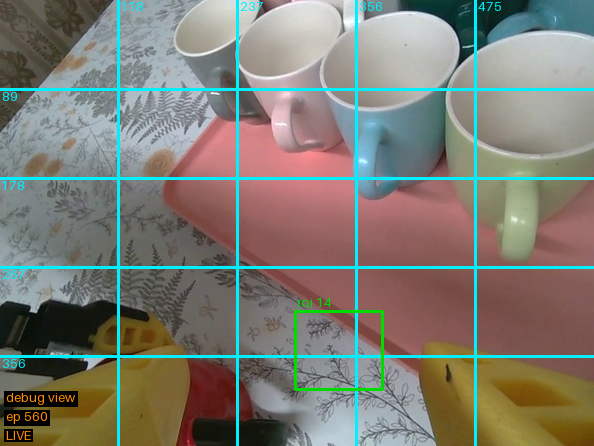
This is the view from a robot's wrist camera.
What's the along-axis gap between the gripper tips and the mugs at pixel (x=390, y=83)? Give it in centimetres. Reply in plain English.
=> Moving straight along its axis, the tool tip reaches the level of the mugs at pixel (x=390, y=83) after 20.9 centimetres.
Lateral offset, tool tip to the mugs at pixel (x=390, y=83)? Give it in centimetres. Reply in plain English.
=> The side offset from the fingertips to the mugs at pixel (x=390, y=83) works out to 6.6 centimetres right.
